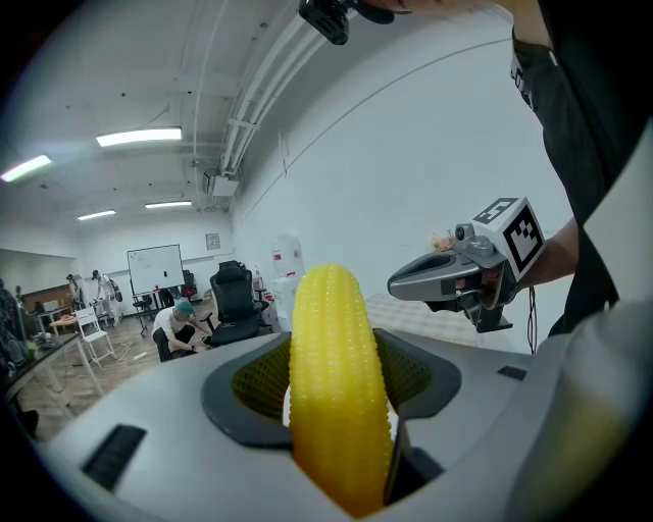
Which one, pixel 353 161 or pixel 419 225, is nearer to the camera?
pixel 419 225

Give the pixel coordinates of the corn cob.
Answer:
[334, 378]

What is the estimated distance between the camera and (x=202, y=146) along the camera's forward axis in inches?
79.65

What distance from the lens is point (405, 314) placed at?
0.65m

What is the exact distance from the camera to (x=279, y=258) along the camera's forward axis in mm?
1615

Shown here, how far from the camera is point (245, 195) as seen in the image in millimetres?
3074

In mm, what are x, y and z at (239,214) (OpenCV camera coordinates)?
(-2365, -1229, 3716)

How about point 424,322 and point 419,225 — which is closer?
point 424,322

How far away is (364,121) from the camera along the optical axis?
856 mm

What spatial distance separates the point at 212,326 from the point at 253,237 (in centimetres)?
202.7

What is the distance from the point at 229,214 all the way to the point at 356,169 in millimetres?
5298

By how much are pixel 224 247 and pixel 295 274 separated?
172.72 inches

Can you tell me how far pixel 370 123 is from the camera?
0.83m

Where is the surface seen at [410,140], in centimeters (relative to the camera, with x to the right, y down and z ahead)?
(47.4, -68.8, 68.3)

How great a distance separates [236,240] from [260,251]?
233.1 centimetres

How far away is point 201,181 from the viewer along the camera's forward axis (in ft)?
9.68

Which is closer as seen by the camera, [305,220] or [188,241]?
[305,220]

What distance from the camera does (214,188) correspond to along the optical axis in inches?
110.95
